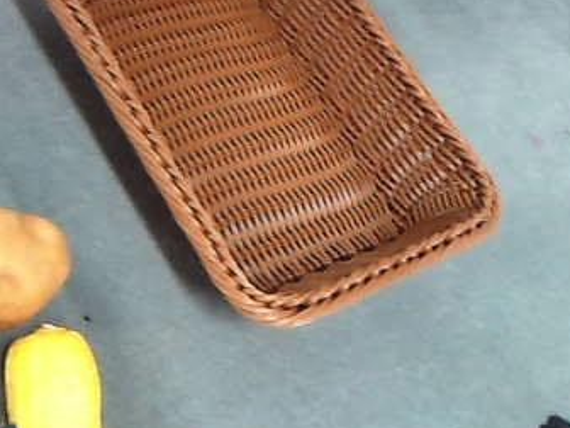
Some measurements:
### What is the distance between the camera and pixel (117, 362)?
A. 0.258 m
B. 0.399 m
B.

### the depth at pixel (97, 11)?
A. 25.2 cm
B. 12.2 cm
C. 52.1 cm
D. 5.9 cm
C.

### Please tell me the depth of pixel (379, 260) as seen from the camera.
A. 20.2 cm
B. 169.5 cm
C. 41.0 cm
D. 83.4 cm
C.

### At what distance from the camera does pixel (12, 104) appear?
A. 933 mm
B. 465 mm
B.

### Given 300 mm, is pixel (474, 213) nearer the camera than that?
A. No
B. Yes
A.

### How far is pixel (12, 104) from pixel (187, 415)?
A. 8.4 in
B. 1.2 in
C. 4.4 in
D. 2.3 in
A.

